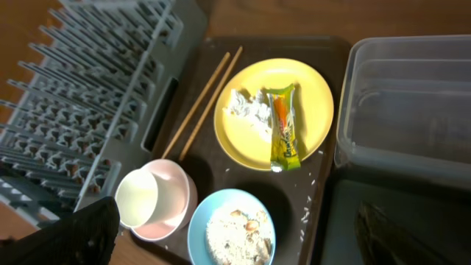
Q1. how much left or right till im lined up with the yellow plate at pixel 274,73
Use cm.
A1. 6.6 right

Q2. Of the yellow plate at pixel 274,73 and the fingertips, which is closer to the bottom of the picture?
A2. the fingertips

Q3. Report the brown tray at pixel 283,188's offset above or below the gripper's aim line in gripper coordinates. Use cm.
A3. 14.4 down

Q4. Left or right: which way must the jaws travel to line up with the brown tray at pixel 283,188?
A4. right

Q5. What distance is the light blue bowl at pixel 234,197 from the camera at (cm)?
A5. 33.9

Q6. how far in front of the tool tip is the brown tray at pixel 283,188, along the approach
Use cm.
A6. 20.4

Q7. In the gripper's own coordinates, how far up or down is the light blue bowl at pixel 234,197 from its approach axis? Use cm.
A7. 15.5 down

